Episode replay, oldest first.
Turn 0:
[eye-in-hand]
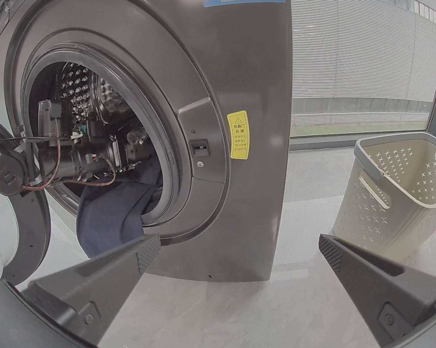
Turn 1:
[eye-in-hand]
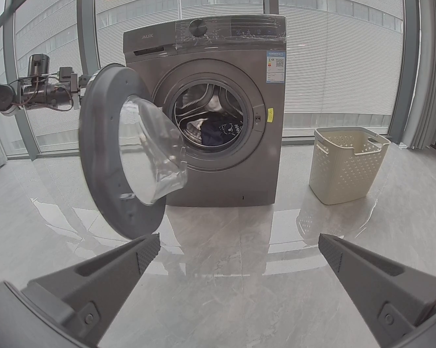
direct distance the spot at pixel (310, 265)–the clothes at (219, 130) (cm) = 71
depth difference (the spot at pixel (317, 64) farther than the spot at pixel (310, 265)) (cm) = 47
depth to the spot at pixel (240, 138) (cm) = 66
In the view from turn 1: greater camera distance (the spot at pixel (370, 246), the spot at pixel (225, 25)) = spot at pixel (370, 246)
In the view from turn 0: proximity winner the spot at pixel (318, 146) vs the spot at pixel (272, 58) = spot at pixel (272, 58)
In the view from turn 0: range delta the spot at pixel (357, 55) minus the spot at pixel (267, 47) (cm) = 50
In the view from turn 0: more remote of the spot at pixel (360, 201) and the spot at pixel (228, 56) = spot at pixel (360, 201)
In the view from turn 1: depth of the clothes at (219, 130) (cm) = 80
